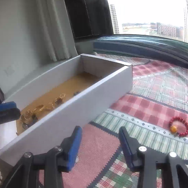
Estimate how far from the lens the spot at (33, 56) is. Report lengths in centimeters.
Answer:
90.3 centimeters.
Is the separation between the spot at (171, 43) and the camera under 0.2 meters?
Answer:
No.
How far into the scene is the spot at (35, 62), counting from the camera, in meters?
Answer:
0.948 meters.
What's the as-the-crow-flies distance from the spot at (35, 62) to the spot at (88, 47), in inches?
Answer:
22.5 inches.
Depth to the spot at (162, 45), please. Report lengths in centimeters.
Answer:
45.4 centimeters.
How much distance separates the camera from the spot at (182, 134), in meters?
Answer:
0.186 meters.
